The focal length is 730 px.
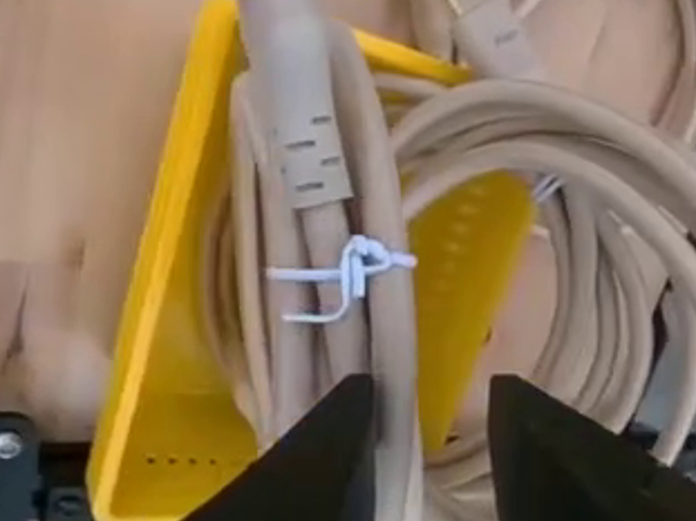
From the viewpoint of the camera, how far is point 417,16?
26.0cm

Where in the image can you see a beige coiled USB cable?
(345, 260)

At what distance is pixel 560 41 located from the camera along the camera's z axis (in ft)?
0.972

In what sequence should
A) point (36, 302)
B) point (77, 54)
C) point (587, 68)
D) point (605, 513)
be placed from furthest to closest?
point (587, 68) > point (36, 302) > point (77, 54) > point (605, 513)

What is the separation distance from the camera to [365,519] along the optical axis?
0.087 metres

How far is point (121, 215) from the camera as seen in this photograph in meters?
0.249

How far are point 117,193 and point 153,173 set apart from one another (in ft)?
0.045

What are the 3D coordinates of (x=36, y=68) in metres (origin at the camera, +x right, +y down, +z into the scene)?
(-0.093, -0.058, 0.222)

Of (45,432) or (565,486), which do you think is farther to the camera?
(45,432)

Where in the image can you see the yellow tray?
[153,361]

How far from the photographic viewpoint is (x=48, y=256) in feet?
0.799

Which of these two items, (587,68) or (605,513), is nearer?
(605,513)

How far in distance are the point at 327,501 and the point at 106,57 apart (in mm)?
198

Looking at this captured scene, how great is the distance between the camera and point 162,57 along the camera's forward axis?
0.236 m

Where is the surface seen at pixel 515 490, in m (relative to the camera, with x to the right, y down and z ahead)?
(0.021, 0.029, 0.091)

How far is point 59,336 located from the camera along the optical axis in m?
0.255

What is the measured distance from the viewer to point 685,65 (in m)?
0.329

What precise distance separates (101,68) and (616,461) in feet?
0.670
